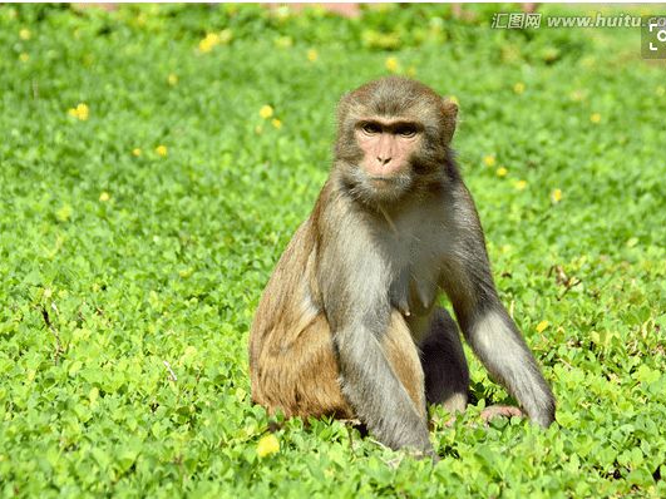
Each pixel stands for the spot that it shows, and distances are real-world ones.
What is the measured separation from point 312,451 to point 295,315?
2.66ft

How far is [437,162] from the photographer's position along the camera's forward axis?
18.7 feet

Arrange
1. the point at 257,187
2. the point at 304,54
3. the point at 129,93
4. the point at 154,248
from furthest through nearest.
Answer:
1. the point at 304,54
2. the point at 129,93
3. the point at 257,187
4. the point at 154,248

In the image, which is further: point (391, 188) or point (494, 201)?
point (494, 201)

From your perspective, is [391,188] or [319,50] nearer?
[391,188]

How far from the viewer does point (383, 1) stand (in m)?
15.2

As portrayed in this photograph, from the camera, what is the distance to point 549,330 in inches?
284

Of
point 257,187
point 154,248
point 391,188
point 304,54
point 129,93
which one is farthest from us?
point 304,54

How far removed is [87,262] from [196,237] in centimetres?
98

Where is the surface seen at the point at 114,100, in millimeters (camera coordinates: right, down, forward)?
(-2025, -1379, 10802)

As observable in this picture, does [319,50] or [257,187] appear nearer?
[257,187]

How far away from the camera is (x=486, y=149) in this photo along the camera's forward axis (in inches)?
422

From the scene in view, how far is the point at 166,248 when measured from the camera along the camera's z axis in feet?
26.1

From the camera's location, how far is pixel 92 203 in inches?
330

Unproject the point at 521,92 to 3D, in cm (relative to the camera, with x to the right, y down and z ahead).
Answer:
(203, -170, 1261)

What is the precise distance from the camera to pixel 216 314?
7.24 metres

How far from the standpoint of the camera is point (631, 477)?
17.1ft

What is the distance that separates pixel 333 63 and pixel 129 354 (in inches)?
291

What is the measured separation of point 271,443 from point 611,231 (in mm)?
4636

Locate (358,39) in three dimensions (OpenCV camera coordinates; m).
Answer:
(0.32, -2.67, 14.84)

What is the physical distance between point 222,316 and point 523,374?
214cm

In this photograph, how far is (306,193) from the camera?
30.7ft

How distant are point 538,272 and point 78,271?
3183 mm
